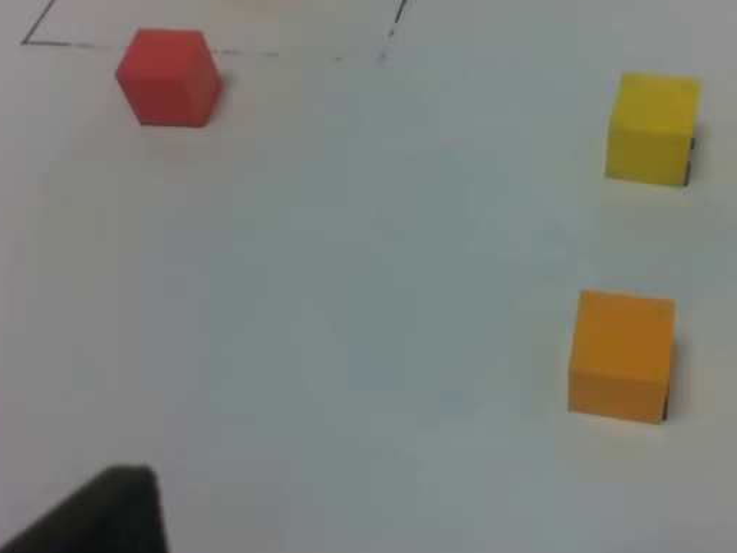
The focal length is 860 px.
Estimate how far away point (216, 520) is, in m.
0.353
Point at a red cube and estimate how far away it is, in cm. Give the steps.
Location: (170, 78)
Edges: (116, 76), (220, 79)
Size in pixels = √((220 - 116)² + (79 - 76)²) = 104 px
True size ≈ 6.0 cm
Distance from the camera = focal length · true size / size in pixels = 860 · 6.0 / 104 = 49.6 cm
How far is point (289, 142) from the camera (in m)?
0.487
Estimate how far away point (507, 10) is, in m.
0.546
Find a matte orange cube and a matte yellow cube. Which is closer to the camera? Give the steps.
Matte orange cube: pixel (622, 332), depth ≈ 35.0 cm
Matte yellow cube: pixel (651, 128), depth ≈ 41.9 cm
Depths: 35.0 < 41.9
Answer: matte orange cube
